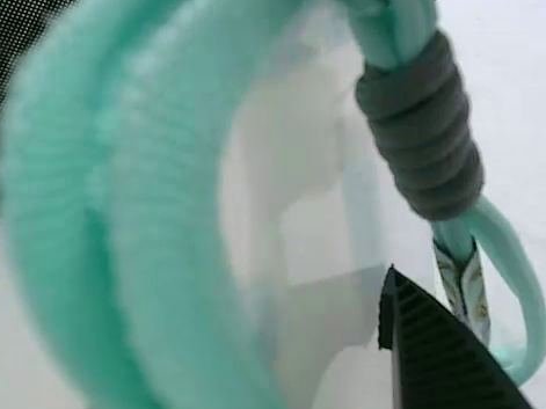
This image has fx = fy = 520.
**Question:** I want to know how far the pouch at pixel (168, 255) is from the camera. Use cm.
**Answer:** Somewhere near 11.4 cm.

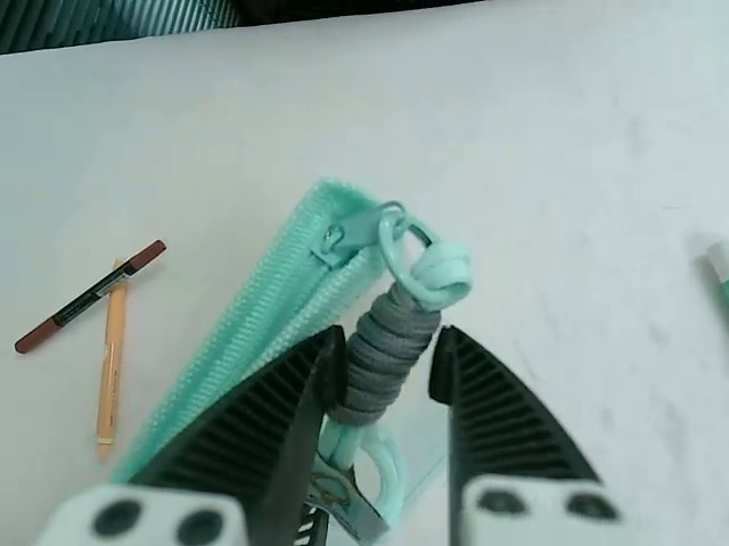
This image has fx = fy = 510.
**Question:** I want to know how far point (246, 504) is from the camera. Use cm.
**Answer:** Somewhere near 8.2 cm.

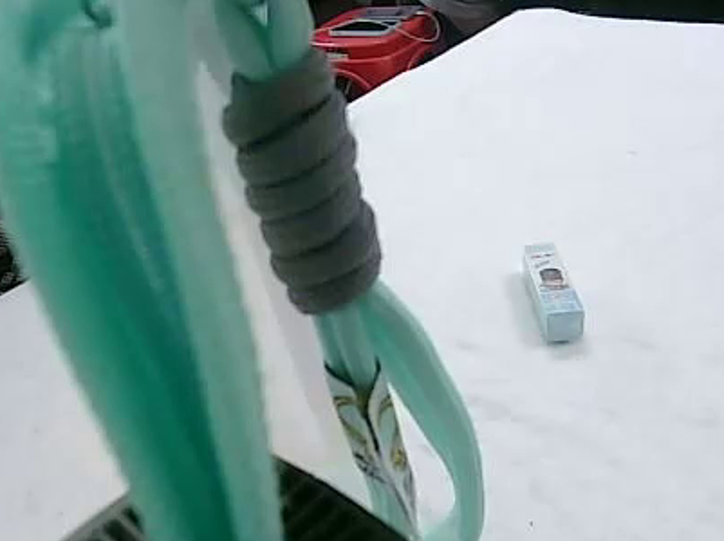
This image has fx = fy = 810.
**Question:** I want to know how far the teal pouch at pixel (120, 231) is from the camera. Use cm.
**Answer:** Somewhere near 8.6 cm.

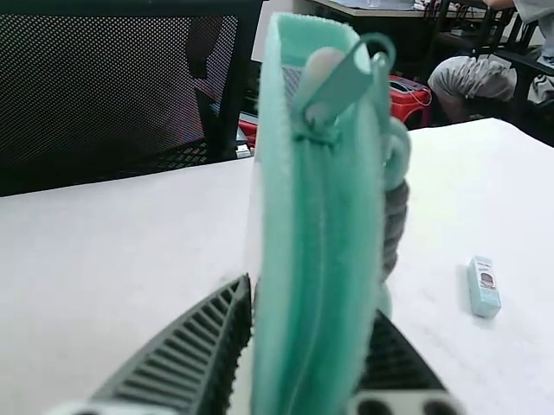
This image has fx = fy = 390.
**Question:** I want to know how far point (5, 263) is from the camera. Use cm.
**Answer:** Somewhere near 31.4 cm.

